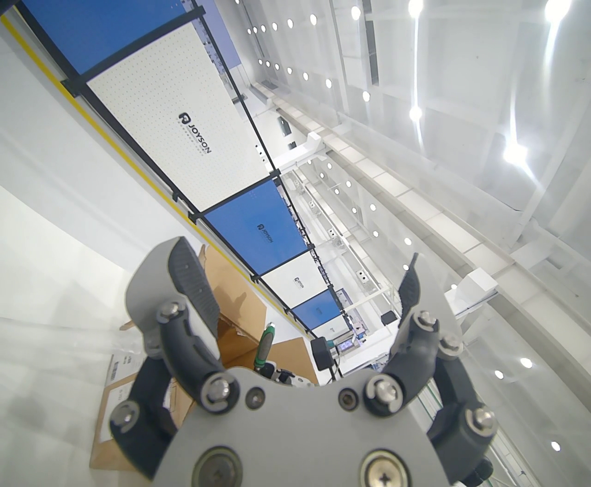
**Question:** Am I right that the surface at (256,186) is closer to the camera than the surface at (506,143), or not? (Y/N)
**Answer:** Y.

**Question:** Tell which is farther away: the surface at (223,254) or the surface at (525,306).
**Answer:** The surface at (525,306) sits farther back.

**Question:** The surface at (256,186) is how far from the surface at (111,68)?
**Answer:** Just about 5.1 feet.

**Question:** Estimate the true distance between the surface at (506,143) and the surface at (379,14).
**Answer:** My estimate is 12.8 feet.

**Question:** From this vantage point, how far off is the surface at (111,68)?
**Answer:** Depth: 5.1 feet.

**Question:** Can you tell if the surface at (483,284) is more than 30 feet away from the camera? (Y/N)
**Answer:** N.

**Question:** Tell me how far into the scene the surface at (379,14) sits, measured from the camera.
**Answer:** It's about 14.9 feet away.

